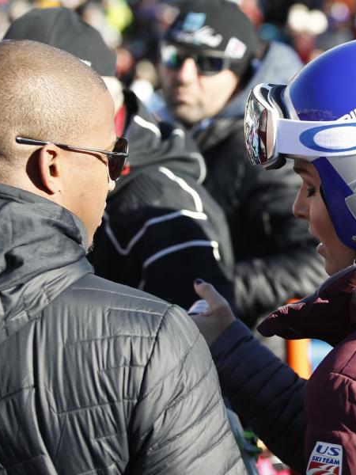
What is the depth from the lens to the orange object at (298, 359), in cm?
436.7
